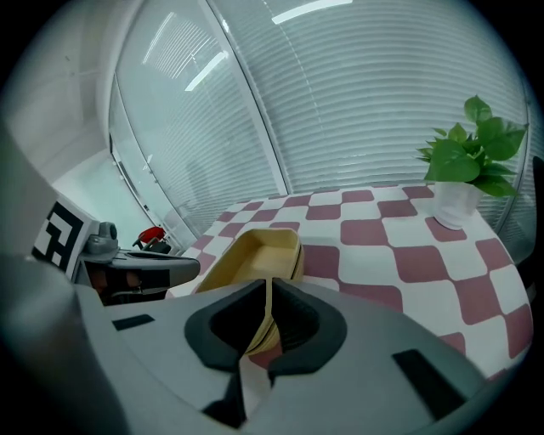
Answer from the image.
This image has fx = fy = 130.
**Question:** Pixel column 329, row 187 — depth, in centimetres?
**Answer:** The depth is 40.1 centimetres.

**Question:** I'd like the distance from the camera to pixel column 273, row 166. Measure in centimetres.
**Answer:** Depth: 41.6 centimetres.

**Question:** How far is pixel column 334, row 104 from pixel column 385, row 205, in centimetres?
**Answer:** About 29.1 centimetres, straight-line.

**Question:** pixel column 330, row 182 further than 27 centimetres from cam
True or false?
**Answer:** True

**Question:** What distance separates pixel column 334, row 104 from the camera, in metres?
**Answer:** Estimated at 0.260 metres.

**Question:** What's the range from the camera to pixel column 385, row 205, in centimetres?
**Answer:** Estimated at 23.5 centimetres.

